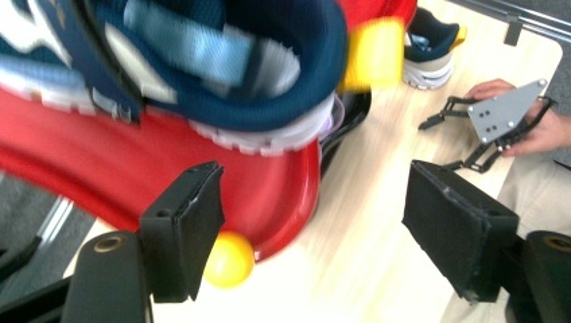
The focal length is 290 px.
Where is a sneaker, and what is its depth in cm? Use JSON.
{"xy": [432, 37], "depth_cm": 45.1}
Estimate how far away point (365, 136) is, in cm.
51.3
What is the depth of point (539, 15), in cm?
52.1
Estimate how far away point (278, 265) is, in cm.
49.6
